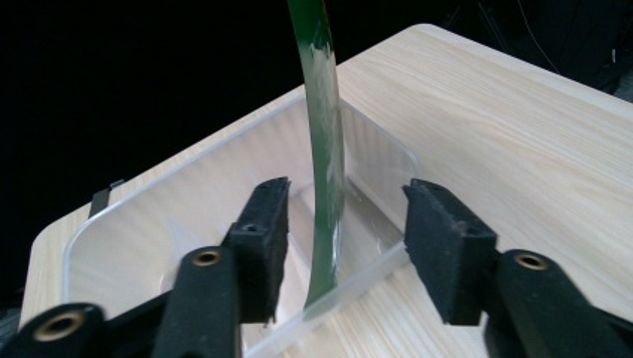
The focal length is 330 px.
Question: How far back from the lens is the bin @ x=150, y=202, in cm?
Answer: 26.0 cm

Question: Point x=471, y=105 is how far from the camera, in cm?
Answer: 35.2 cm

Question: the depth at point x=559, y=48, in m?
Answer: 1.101 m

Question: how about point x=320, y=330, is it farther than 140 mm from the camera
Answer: Yes

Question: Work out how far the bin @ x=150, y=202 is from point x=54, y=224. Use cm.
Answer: 23.8 cm

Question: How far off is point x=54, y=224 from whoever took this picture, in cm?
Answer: 39.9 cm

